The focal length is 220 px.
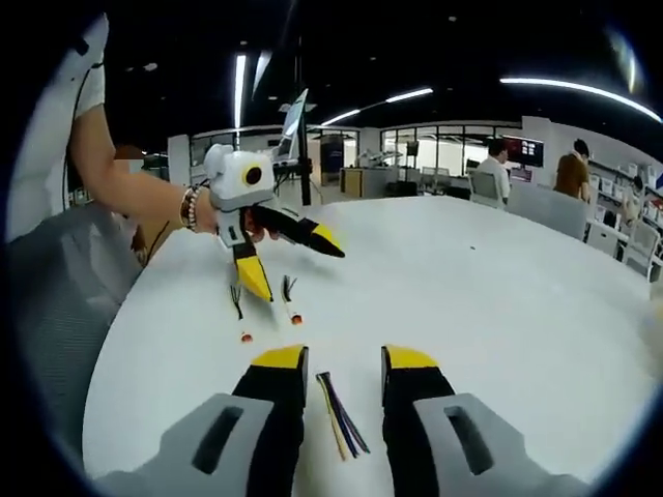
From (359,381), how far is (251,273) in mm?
134

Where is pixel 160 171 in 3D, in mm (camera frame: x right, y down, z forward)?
(-4942, -2266, 4211)

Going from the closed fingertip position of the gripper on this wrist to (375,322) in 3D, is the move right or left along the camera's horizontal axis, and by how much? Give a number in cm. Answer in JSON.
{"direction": "right", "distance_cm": 2.3}

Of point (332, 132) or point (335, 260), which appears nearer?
point (335, 260)

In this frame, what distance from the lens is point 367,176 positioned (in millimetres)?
4768

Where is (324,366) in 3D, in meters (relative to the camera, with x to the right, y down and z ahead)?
(-0.012, 0.087, 0.155)

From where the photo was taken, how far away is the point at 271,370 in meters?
0.082

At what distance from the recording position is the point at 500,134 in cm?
369.4

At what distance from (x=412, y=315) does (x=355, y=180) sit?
5.031 metres

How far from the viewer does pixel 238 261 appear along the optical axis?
0.200m

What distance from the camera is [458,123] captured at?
4.391m

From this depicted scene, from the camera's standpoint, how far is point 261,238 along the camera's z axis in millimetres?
287

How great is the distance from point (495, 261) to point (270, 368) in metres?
0.380

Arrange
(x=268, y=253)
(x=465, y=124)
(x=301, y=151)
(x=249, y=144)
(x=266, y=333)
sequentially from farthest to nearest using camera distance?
1. (x=249, y=144)
2. (x=465, y=124)
3. (x=301, y=151)
4. (x=268, y=253)
5. (x=266, y=333)

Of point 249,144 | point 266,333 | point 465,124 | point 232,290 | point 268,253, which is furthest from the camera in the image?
point 249,144

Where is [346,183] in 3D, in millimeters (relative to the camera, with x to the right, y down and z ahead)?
(169, -1705, 5181)

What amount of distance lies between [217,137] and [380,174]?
459.0cm

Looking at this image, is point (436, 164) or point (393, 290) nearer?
point (393, 290)

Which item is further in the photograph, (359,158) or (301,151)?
(359,158)

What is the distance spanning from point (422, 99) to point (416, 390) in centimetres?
590.2

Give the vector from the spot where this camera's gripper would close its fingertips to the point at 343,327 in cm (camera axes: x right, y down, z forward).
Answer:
(-0.8, 1.4, 6.8)

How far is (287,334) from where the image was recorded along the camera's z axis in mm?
186

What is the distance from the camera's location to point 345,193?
527.2 centimetres

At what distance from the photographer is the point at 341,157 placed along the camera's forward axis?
5.496 metres

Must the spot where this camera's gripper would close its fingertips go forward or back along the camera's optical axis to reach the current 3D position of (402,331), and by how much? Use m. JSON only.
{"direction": "forward", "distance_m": 0.059}

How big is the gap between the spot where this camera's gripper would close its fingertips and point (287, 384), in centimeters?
6.3

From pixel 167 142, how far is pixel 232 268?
6.682m
